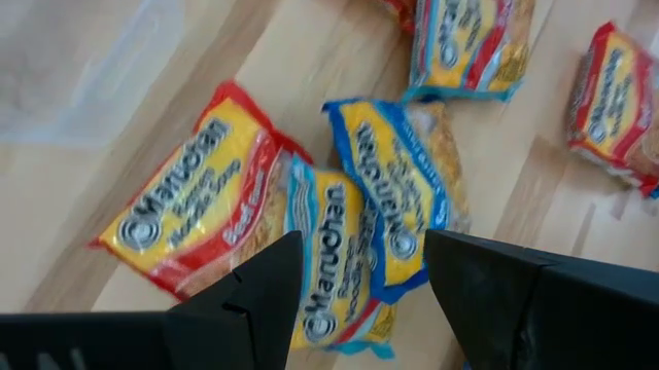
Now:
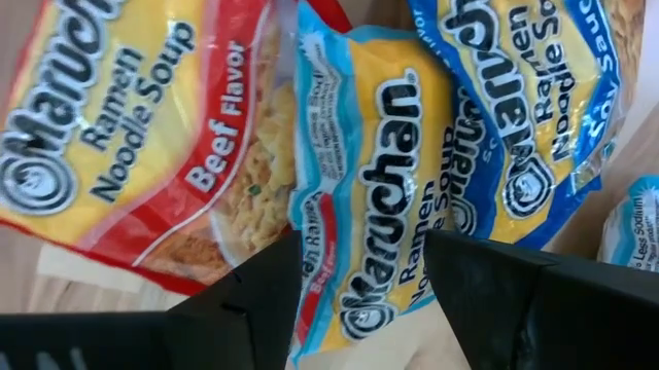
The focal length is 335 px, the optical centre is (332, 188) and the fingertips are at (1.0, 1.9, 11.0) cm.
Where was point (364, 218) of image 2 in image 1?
[318, 253]
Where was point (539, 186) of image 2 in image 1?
[408, 245]
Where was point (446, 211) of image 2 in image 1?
[364, 256]
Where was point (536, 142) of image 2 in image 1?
[404, 221]
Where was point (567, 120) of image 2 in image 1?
[421, 215]
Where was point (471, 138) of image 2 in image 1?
[371, 217]
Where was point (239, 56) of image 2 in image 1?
[261, 176]
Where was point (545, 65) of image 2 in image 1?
[405, 187]
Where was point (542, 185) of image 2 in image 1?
[410, 244]
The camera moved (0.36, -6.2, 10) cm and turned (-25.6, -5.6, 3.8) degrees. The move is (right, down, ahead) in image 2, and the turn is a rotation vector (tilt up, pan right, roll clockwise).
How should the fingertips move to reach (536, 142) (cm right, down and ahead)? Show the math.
In image 1: (404, 221)
Lens distortion: small
With the camera's turn undone = (404, 221) rotated by (25.6, 5.6, -3.8) degrees = (442, 58)
Parallax in x = 442 - 536 = -94 px
Pixels from centre = 442 - 332 = 110 px
Depth = (focal length * move right - pixels from centre * move ahead) / parallax = (335 * 0.36 - 110 * 10) / (-94) = (120.6 - 1100) / (-94) = -979.4 / (-94) = 10.4 cm
Right of the camera = (x - centre x) * depth / focal length = (536 - 332) * 10.4 / 335 = 6.3 cm
Down from the camera = (y - centre y) * depth / focal length = (142 - 188) * 10.4 / 335 = -1.4 cm
From the fingertips = (right, down, depth) - fingertips = (6.3, -1.4, 10.4) - (1.0, 1.9, 11.0) = (5.3, -3.3, -0.6) cm
If I closed now, would that point be between the fingertips? no
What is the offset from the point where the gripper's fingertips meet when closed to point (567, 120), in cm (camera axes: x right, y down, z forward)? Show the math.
In image 1: (421, 215)
Lens distortion: small
With the camera's turn undone = (421, 215) rotated by (25.6, 5.6, -3.8) degrees = (462, 50)
Parallax in x = 462 - 567 = -105 px
Pixels from centre = 462 - 332 = 130 px
Depth = (focal length * move right - pixels from centre * move ahead) / parallax = (335 * 0.36 - 130 * 10) / (-105) = (120.6 - 1300) / (-105) = -1179.4 / (-105) = 11.2 cm
Right of the camera = (x - centre x) * depth / focal length = (567 - 332) * 11.2 / 335 = 7.9 cm
Down from the camera = (y - centre y) * depth / focal length = (120 - 188) * 11.2 / 335 = -2.3 cm
From the fingertips = (right, down, depth) - fingertips = (7.9, -2.3, 11.2) - (1.0, 1.9, 11.0) = (6.9, -4.2, 0.2) cm
If I closed now, would that point be between the fingertips? no
